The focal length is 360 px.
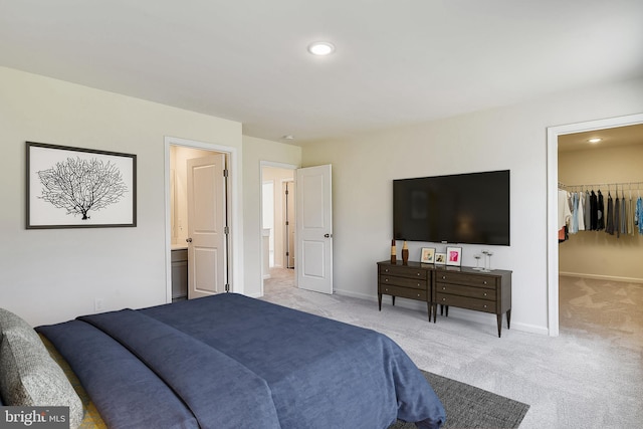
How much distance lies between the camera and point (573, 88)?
11.4 feet

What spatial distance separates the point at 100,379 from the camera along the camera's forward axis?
4.32 feet

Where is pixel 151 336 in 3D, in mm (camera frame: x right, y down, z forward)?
(-807, 576, 1688)

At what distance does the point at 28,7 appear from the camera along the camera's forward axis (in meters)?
2.07

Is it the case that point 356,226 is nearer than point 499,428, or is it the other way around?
point 499,428

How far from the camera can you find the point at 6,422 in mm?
1028

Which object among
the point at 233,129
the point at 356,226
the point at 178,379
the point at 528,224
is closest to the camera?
the point at 178,379

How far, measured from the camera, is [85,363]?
1455mm

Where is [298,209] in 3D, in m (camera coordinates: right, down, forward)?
(-0.39, -0.09, 6.11)

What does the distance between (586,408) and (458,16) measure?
261 centimetres

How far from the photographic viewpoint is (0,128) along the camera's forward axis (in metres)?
2.87

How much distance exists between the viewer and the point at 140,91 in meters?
3.47

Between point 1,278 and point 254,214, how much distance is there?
123 inches

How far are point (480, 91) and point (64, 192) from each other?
4002 mm

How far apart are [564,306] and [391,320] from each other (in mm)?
2429

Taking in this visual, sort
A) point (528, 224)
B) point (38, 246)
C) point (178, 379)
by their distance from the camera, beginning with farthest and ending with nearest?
point (528, 224), point (38, 246), point (178, 379)

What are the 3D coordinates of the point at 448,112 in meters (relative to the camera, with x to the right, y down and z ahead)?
(1.49, -1.20, 4.17)

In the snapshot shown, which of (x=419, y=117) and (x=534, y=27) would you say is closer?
(x=534, y=27)

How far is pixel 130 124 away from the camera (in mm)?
3611

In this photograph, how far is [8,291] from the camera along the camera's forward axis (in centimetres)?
290

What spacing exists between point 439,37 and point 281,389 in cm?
238

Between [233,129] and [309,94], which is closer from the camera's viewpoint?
[309,94]

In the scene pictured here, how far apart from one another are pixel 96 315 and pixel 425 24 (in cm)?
274
